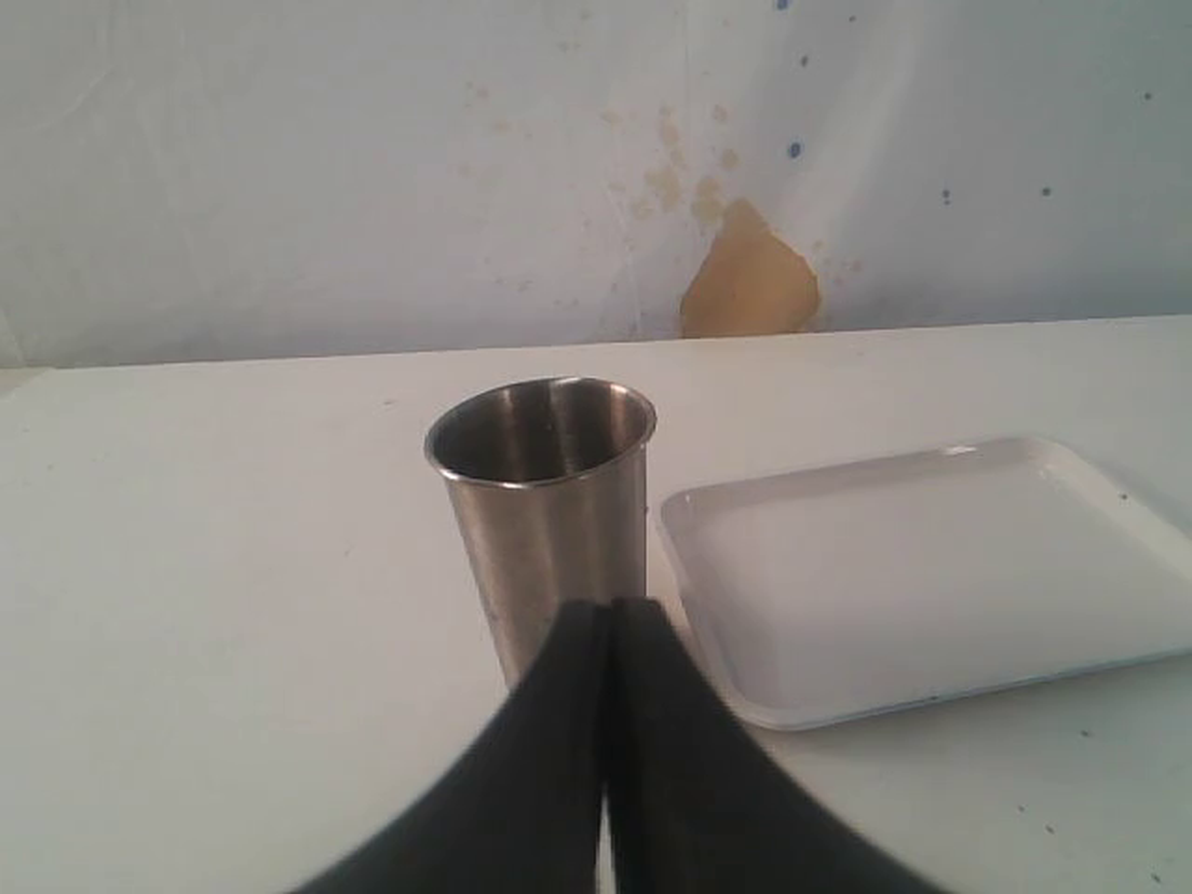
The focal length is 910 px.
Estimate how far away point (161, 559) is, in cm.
48.1
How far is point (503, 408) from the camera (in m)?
0.36
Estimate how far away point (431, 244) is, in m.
0.71
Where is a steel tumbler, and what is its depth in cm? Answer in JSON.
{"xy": [544, 505], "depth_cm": 30.4}
